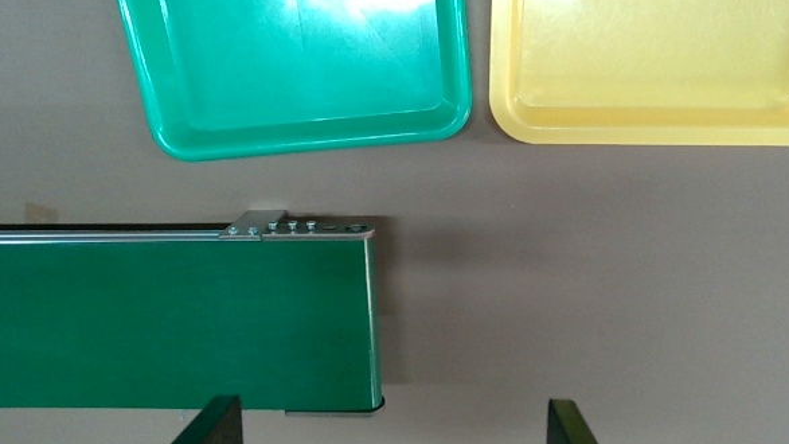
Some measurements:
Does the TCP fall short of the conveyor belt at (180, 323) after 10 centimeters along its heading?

Yep.

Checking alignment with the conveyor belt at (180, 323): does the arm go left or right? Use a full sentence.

To grasp the conveyor belt at (180, 323), the jaws have to slide left.

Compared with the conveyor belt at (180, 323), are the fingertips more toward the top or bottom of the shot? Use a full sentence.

The fingertips are nearer the bottom of the shot than the conveyor belt at (180, 323).

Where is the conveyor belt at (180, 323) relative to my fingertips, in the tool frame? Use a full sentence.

In the end effector's frame, the offset from the fingertips to the conveyor belt at (180, 323) is 18.6 centimeters to the left, 4.7 centimeters down and 24.1 centimeters forward.

